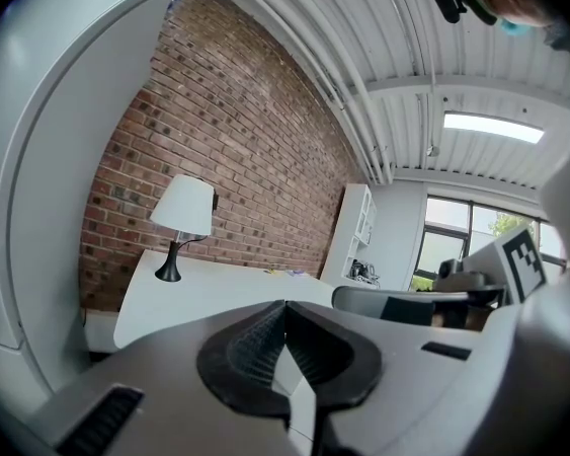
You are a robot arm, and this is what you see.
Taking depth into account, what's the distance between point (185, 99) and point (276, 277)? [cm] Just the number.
118.2
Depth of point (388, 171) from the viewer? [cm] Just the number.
219.1
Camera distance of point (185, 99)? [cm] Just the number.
56.3
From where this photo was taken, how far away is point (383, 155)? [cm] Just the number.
186.6
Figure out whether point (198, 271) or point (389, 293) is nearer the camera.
point (389, 293)
